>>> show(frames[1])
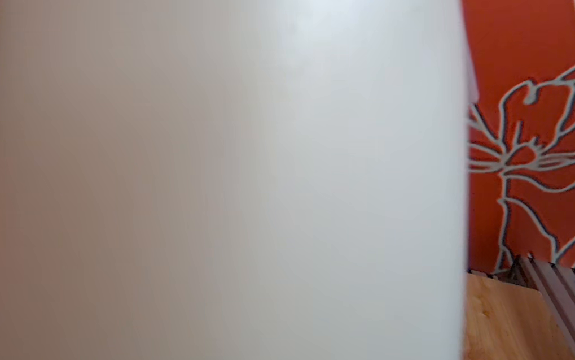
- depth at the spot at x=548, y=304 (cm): 55
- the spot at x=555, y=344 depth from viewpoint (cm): 48
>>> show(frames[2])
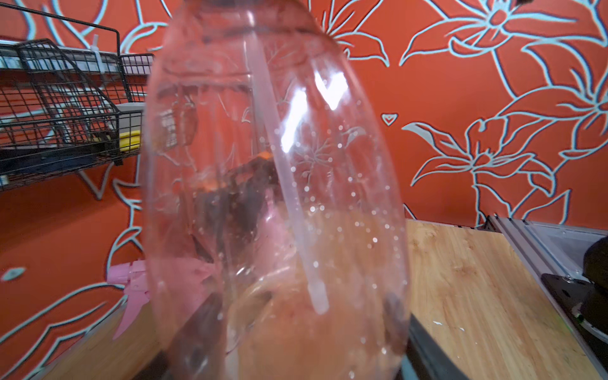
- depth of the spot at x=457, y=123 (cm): 56
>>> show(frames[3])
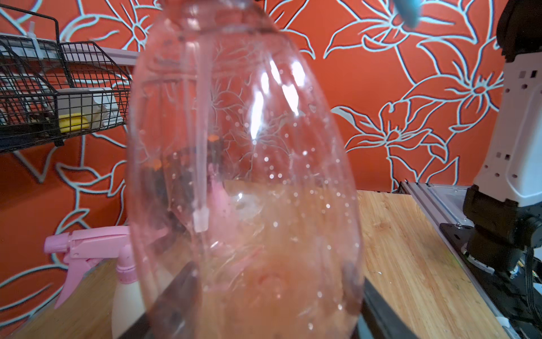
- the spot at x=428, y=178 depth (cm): 63
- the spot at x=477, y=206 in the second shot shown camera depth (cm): 61
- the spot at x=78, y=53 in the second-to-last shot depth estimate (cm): 30
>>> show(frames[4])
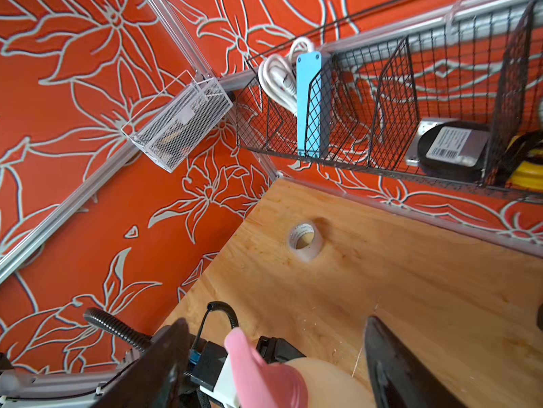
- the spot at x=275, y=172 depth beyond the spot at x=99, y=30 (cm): 39
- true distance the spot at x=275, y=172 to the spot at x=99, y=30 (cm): 65
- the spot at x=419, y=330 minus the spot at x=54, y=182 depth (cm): -17
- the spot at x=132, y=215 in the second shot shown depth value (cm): 42
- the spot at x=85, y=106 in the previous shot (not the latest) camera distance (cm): 26
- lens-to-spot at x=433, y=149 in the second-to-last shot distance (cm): 60
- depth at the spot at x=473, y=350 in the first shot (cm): 45
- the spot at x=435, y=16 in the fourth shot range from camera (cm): 25
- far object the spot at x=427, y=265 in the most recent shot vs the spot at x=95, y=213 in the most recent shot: spot at x=95, y=213 in the most recent shot
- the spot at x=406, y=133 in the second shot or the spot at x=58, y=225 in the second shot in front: spot at x=58, y=225 in the second shot
